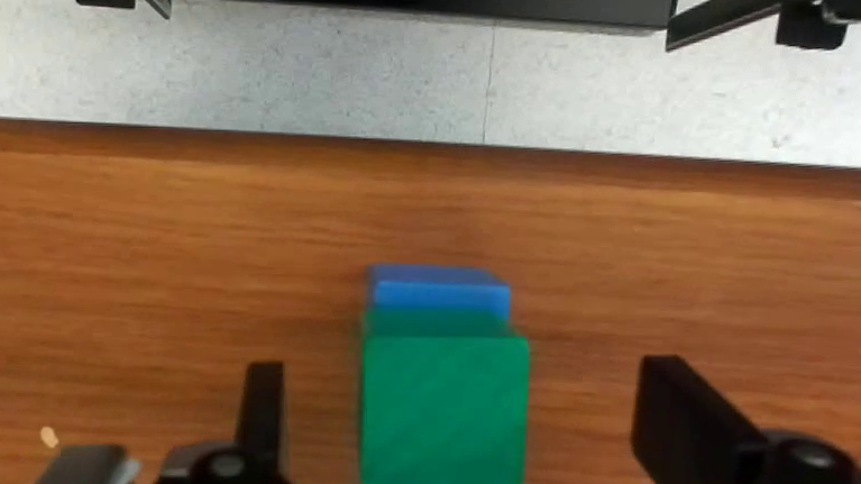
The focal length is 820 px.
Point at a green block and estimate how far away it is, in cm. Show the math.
Location: (443, 412)
Edge pixels: (360, 398), (526, 404)
Size in the image = √((526 − 360)² + (404 − 398)²) = 166 px
Actual size ≈ 2.9 cm
Distance from the camera = focal length × actual size / size in the image = 820 × 2.9 / 166 = 14.3 cm
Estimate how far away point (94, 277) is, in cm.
20.8
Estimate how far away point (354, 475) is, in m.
0.214
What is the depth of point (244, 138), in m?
0.208
